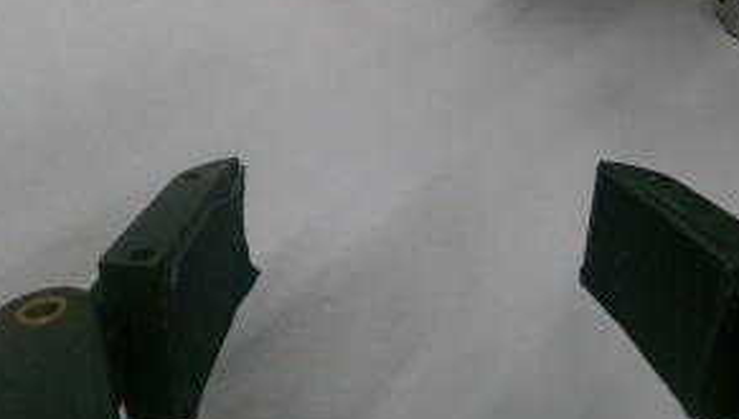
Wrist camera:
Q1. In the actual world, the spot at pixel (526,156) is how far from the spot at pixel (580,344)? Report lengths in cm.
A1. 5.3 cm

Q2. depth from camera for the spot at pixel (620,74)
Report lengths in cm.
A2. 18.0 cm

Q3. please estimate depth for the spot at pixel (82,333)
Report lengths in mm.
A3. 61 mm

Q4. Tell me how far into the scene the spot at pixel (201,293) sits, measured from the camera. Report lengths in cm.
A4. 7.8 cm

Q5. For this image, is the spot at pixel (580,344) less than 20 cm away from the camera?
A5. yes

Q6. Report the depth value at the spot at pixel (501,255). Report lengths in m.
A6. 0.140 m

